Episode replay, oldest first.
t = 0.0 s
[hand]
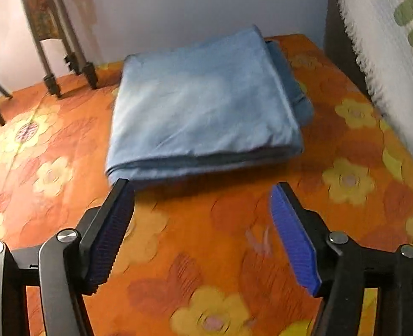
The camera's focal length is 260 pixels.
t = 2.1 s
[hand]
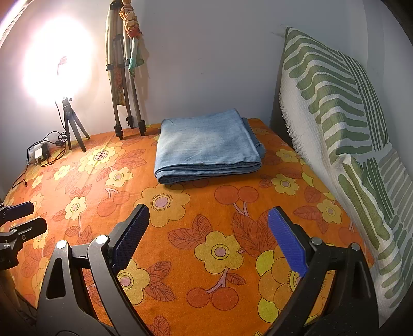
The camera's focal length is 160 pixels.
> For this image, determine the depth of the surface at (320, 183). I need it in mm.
~328 mm
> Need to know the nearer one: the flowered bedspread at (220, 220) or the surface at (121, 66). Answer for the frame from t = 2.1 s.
The flowered bedspread at (220, 220)
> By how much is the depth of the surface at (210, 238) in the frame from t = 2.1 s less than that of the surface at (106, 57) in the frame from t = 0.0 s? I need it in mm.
283 mm
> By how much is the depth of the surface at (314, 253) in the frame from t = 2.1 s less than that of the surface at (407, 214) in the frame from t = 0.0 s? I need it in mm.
175 mm
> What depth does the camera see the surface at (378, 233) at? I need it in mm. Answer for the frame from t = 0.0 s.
~234 mm
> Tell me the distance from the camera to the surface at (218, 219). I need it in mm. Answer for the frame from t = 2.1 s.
~264 mm
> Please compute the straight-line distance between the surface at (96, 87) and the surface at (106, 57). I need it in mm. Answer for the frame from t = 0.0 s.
~112 mm
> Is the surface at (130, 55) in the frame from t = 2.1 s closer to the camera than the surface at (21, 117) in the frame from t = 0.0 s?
Yep
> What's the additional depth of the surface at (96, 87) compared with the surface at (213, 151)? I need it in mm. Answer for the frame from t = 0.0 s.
~172 mm
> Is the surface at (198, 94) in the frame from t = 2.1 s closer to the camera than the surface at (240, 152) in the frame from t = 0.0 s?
Nope
